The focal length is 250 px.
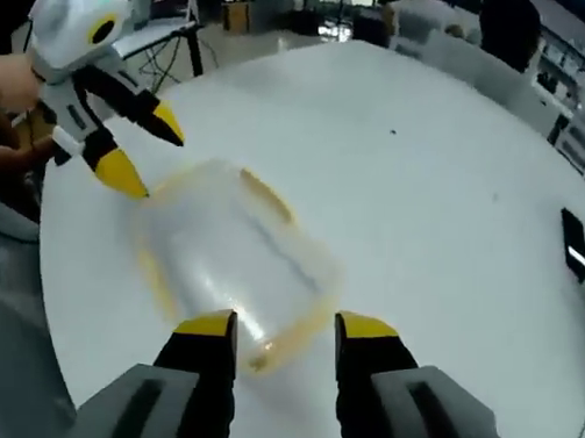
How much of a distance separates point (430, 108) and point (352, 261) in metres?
0.438

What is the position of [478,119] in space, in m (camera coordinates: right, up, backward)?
(0.475, 0.243, -0.453)

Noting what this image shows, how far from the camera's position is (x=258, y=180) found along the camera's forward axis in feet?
0.993

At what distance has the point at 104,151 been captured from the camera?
0.139 meters

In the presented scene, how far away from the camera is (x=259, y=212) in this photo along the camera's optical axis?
274mm

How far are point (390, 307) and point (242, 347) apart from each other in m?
0.138

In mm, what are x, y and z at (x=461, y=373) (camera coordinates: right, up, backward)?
(163, -151, -160)

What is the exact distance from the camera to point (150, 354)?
174mm

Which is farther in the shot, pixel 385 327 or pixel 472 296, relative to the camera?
pixel 472 296

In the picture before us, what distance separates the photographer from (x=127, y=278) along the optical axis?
0.714 feet

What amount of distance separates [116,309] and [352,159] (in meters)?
0.346

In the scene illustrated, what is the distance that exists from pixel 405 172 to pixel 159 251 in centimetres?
32.8

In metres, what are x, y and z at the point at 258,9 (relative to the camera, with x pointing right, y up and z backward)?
(-0.591, 3.917, -3.356)

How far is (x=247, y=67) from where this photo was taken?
56.5 cm

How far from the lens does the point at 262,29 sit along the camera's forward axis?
364.4 centimetres

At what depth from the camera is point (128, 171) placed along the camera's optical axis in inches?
6.12

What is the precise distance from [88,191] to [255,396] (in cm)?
37.5

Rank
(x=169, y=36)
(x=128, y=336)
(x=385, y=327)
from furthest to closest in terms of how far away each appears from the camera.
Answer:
(x=169, y=36), (x=128, y=336), (x=385, y=327)

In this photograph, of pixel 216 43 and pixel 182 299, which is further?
pixel 216 43

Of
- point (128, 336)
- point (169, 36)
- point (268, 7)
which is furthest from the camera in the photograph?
point (268, 7)

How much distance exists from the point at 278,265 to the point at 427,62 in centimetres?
96.7

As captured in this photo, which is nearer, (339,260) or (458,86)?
(339,260)

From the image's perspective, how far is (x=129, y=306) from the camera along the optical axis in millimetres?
200
